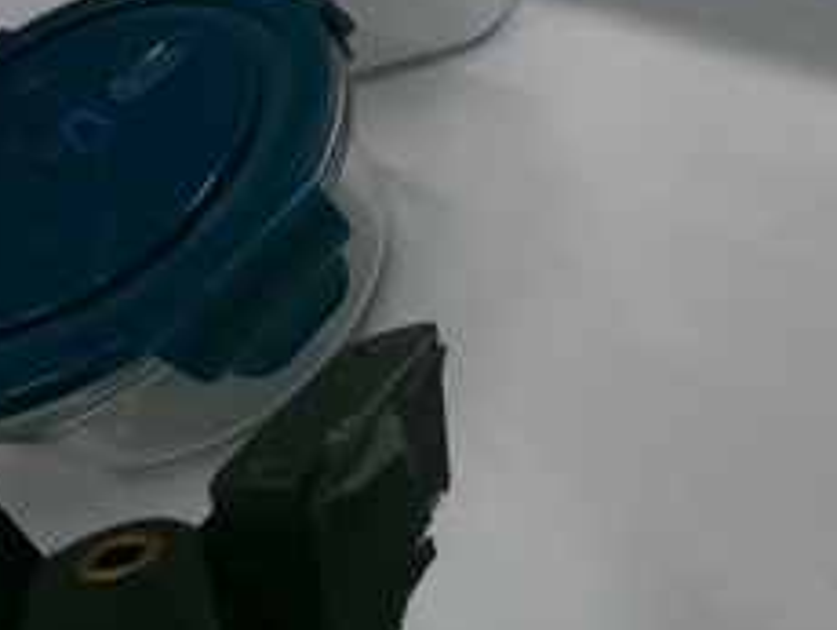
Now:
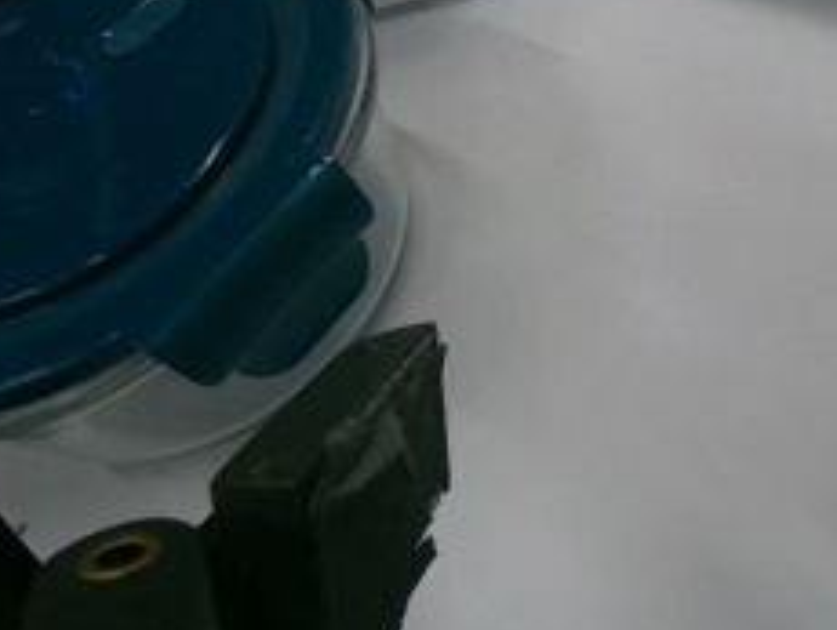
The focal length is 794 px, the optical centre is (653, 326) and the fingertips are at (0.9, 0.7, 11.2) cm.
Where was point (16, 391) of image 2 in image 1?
[31, 393]
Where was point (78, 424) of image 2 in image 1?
[85, 428]
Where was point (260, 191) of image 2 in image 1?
[250, 213]
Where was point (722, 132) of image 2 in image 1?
[702, 171]
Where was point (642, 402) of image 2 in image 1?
[626, 412]
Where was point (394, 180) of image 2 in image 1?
[373, 206]
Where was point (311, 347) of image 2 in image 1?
[296, 355]
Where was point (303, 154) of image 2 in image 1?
[288, 181]
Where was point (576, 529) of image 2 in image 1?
[568, 536]
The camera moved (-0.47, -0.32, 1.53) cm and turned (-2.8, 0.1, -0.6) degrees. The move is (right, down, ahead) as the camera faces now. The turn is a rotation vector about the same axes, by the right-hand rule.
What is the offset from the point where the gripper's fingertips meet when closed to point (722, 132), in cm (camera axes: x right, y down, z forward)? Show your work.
Match in image 1: (702, 171)
Lens distortion: small
With the camera's turn undone = (702, 171) rotated by (2.8, -0.1, 0.6) degrees = (703, 131)
Disparity in x = 703 - 722 = -19 px
Pixels from centre = 703 - 653 = 50 px
Depth = (focal length · move right - pixels from centre · move ahead) / disparity = (794 · (-0.47) - 50 · 1.53) / (-19) = (-373.18 - 76.5) / (-19) = -449.68 / (-19) = 23.7 cm
Right of the camera = (x - centre x) · depth / focal length = (722 - 653) · 23.7 / 794 = 2.1 cm
Down from the camera = (y - centre y) · depth / focal length = (132 - 326) · 23.7 / 794 = -5.8 cm
From the fingertips = (right, down, depth) - fingertips = (2.1, -5.8, 23.7) - (0.9, 0.7, 11.2) = (1.2, -6.5, 12.5) cm
Between the fingers? no
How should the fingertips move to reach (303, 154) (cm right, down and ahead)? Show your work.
Match in image 1: (288, 181)
Lens distortion: too large to triangulate
Depth ≈ 16.2 cm
Right of the camera = (x - centre x) · depth / focal length = (303 - 653) · 16.2 / 794 = -7.1 cm
Down from the camera = (y - centre y) · depth / focal length = (154 - 326) · 16.2 / 794 = -3.5 cm
From the fingertips = (right, down, depth) - fingertips = (-7.1, -3.5, 16.2) - (0.9, 0.7, 11.2) = (-8.0, -4.2, 5.0) cm
Between the fingers? no
